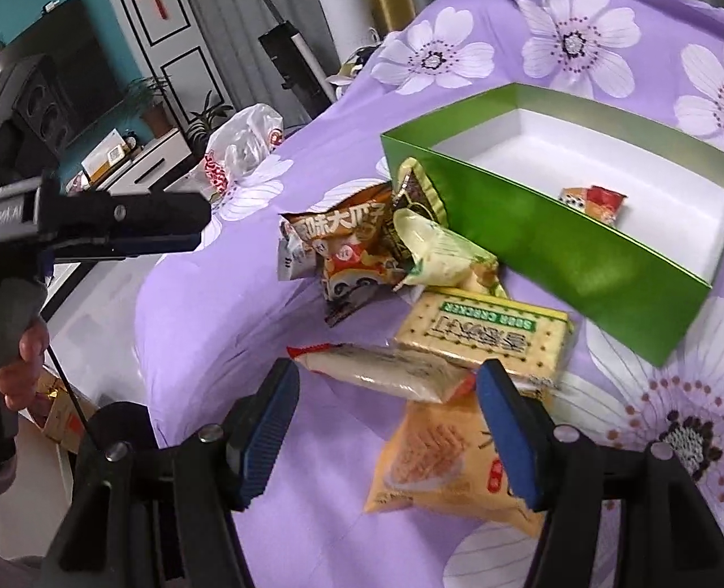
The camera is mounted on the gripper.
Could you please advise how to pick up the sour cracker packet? Gently by its edges, without squeezing.
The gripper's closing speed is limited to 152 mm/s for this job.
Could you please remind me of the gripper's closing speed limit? 152 mm/s.
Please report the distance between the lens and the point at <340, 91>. 0.675 m
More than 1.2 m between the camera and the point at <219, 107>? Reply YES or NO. YES
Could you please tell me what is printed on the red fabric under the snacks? The fabric is purple, with white flowers.
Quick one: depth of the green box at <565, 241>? 0.165 m
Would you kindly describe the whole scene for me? Several packaged snacks lie on a purple fabric with white flowers, next to an open box that holds one small packet. Gripper jaws reach in from the bottom, and another dark device with a hand near it is at the left. A room with a plant, a cabinet and a plastic bag is visible behind.
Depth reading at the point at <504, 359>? 0.176 m
